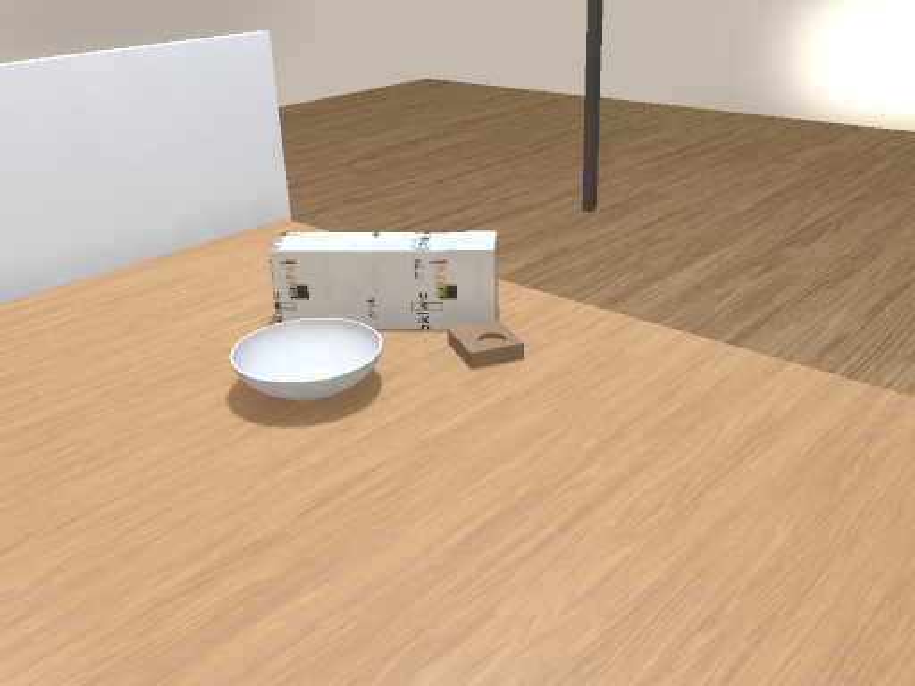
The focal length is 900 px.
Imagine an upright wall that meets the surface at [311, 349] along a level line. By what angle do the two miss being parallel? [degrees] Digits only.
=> 52
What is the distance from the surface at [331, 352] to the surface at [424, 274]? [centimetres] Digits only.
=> 13.9
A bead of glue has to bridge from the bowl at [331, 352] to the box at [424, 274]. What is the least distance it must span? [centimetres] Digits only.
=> 6.4
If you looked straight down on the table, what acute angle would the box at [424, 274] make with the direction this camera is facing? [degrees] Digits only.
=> 84
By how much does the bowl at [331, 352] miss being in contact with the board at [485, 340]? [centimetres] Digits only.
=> 8.9
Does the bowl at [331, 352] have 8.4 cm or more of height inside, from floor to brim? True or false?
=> False.
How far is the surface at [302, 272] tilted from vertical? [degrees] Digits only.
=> 0
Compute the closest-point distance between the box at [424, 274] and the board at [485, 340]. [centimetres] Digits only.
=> 1.1
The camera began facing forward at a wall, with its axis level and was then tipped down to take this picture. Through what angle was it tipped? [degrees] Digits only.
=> 25
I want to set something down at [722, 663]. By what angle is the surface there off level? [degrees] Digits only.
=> 0
